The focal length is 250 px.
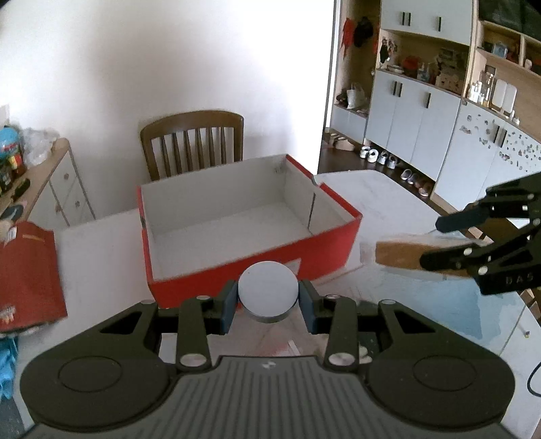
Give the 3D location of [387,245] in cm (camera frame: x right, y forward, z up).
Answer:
(10.9, 20.9, -1.9)

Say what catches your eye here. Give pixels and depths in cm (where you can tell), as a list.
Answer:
- round white disc [268,292]: 13.9 cm
- wooden chair [192,121]: 96.1 cm
- red folder [27,277]
- counter [101,243]: 39.1 cm
- red box [237,233]: 42.6 cm

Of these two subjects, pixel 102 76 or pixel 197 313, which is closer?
pixel 197 313

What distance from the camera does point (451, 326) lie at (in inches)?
11.01

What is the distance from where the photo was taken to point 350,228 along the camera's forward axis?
1.003 feet

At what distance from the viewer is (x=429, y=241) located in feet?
0.621

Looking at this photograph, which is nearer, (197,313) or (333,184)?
(197,313)

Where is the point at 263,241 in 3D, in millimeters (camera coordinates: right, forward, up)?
(-4, 414, -28)

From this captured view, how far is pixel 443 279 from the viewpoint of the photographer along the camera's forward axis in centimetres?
35.0

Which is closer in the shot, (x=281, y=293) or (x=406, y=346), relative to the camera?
(x=406, y=346)

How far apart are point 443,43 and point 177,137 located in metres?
2.249

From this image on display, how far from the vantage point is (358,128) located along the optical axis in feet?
8.147

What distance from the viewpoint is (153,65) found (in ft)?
2.521

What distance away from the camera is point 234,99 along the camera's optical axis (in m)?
1.004

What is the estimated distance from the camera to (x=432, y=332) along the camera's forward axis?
0.063 meters

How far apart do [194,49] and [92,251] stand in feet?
2.783

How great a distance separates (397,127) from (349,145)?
0.627 m

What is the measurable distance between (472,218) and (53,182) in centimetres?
100.4
